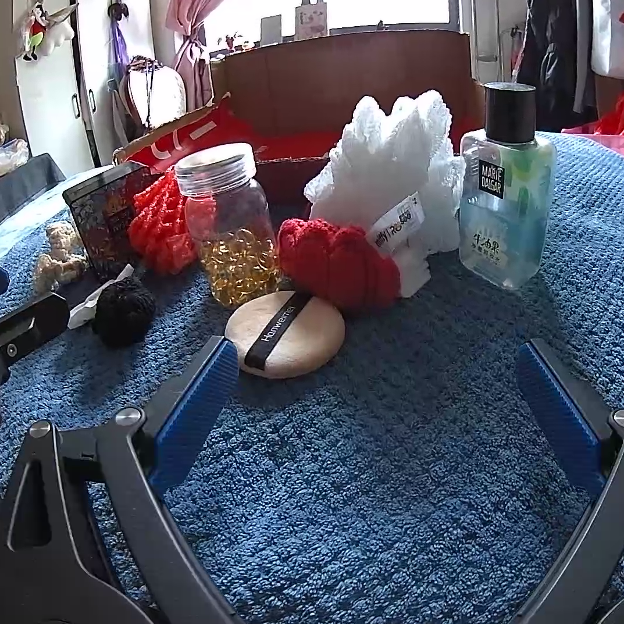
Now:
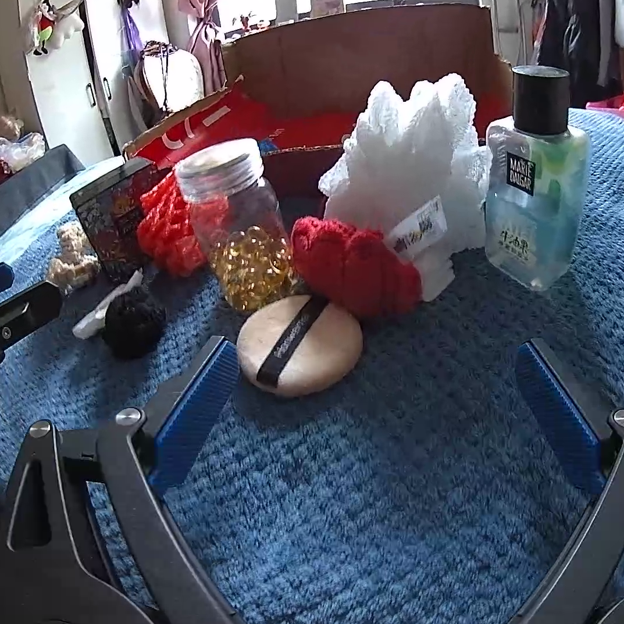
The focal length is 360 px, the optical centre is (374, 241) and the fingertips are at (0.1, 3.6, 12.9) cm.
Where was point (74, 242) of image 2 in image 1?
[62, 240]
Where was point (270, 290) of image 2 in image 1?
[257, 286]
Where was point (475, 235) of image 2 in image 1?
[450, 239]
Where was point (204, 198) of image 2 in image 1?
[201, 193]
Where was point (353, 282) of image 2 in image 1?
[337, 277]
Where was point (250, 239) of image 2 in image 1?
[239, 240]
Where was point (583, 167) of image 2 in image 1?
[549, 173]
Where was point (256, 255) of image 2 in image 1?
[244, 253]
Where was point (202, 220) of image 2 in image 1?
[198, 215]
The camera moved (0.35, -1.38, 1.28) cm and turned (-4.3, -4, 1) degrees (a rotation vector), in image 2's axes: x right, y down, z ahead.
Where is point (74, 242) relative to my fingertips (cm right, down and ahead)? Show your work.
Same point in image 1: (62, 240)
Lens distortion: too large to triangulate
Depth by eye ≈ 21.2 cm
Right of the camera ≈ -23.9 cm
Down from the camera ≈ 0.0 cm
Offset = (right, down, depth) − fingertips = (-23.9, 0.0, 21.2) − (0.1, 3.6, 12.9) = (-24.0, -3.6, 8.3) cm
Would the fingertips close on that exact spot? no
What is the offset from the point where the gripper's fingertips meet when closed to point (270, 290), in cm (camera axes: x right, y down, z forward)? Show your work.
Same point in image 1: (257, 286)
Lens distortion: small
Corrected for the turn = (257, 286) rotated by (4.3, 4, -1) degrees = (285, 260)
Parallax in y = 260 − 290 = -30 px
Pixels from centre = 260 − 241 = 19 px
Depth = (focal length × move down − pixels from centre × move ahead) ÷ parallax = (360 × (-1.38) − 19 × 1.28) ÷ (-30) = (-496.8 − 24.32) ÷ (-30) = -521.12 ÷ (-30) = 17.4 cm
Right of the camera ≈ -5.2 cm
Down from the camera ≈ 2.4 cm
Offset = (right, down, depth) − fingertips = (-5.2, 2.4, 17.4) − (0.1, 3.6, 12.9) = (-5.3, -1.2, 4.5) cm
Would the fingertips close on that exact spot? no
